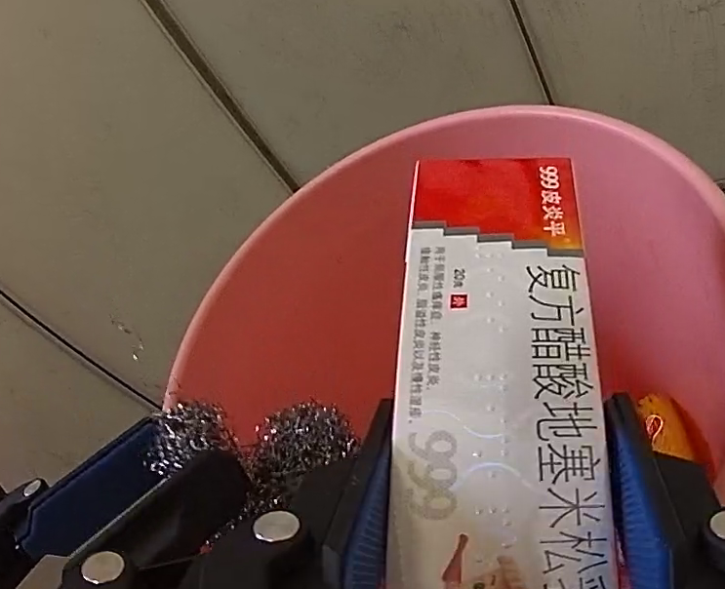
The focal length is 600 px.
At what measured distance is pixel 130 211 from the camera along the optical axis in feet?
1.981

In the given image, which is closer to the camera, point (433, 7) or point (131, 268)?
point (433, 7)

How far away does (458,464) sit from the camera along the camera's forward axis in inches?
4.11

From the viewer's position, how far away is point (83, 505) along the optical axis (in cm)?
15.4

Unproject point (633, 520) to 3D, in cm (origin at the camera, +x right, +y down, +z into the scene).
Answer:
(4.3, 3.8, 8.7)

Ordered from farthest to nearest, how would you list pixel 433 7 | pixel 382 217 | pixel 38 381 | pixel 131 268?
pixel 131 268 > pixel 433 7 > pixel 38 381 > pixel 382 217

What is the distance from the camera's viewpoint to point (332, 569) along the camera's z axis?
0.079 meters

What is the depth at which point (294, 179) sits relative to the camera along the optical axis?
831 millimetres

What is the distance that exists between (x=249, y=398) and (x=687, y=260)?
0.190m

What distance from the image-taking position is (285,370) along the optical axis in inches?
11.06

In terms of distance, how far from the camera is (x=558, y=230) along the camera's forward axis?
0.129 metres

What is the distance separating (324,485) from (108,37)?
629 mm

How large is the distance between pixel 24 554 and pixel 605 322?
11.14 inches

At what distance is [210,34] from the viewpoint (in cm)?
65.0

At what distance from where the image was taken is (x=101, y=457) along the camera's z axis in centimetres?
15.9

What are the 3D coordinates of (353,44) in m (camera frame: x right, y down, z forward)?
(-0.018, -0.270, 0.618)

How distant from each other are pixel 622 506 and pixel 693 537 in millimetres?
21

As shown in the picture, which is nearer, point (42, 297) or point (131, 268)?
point (42, 297)

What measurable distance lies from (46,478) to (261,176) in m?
0.473

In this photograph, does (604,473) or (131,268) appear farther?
(131,268)

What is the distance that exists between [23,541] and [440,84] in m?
0.606

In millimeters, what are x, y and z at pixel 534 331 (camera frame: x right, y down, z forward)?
(34, 7, 116)

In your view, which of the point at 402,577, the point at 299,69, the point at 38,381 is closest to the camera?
the point at 402,577
